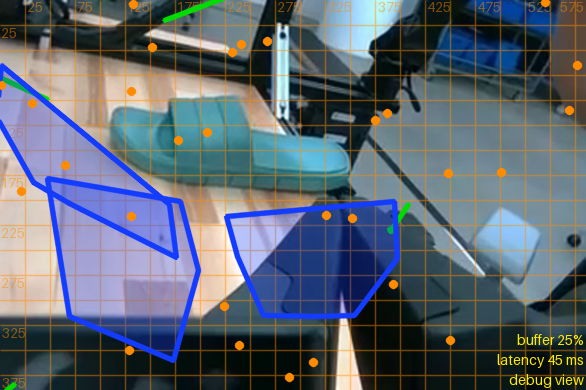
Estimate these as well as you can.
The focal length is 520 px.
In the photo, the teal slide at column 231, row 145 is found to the left of the gripper.
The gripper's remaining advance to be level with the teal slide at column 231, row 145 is 38.3cm.
